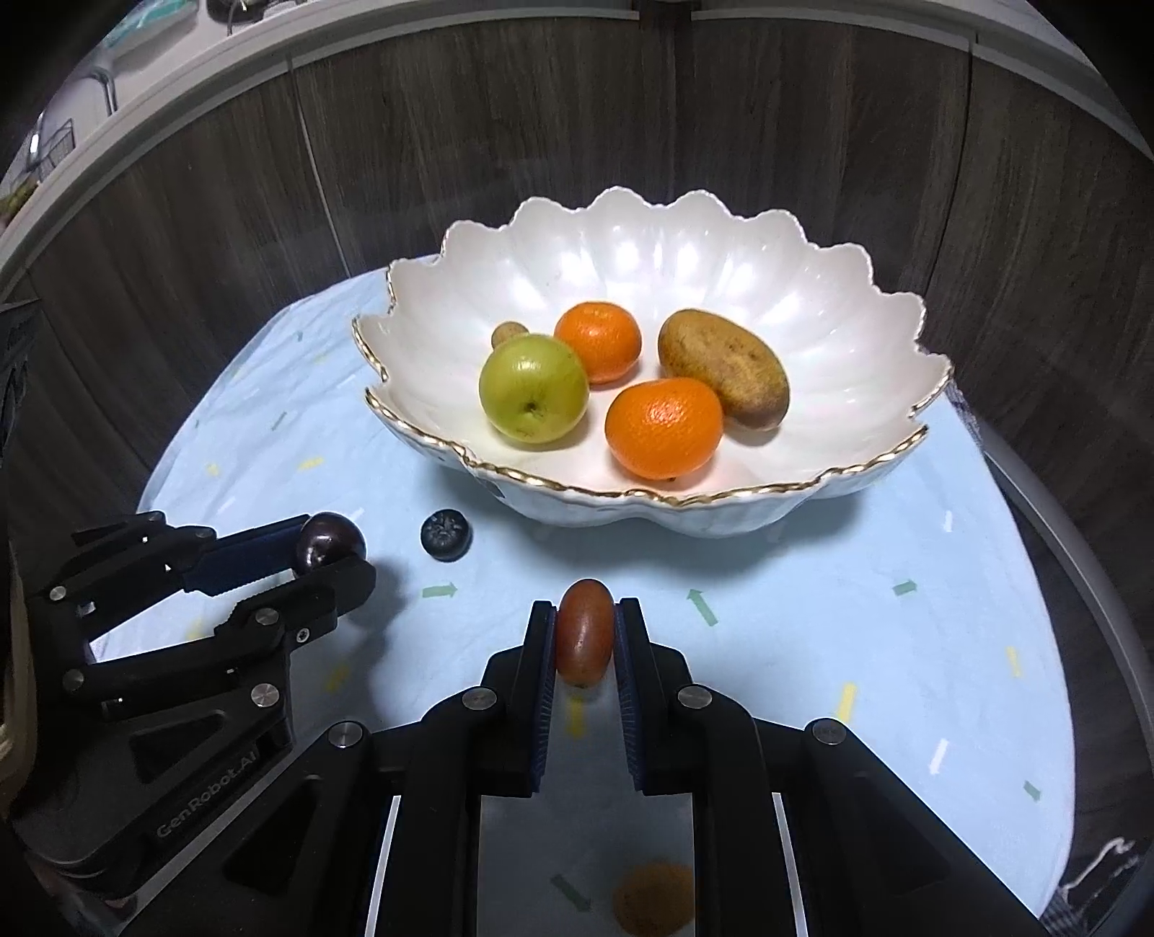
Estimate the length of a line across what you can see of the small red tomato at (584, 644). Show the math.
Real size: about 3.0 cm
Endpoints: (584, 579), (584, 687)
Size in the image = 687 - 579 = 108 px
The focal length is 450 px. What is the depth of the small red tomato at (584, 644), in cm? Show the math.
Distance = focal length * real size / size in the image = 450 * 3.0 / 108 = 12.5 cm
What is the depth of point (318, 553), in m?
0.127
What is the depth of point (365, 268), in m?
0.417
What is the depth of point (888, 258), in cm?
29.1
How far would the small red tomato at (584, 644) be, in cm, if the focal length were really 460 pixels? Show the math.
Distance = focal length * real size / size in the image = 460 * 3.0 / 108 = 12.8 cm
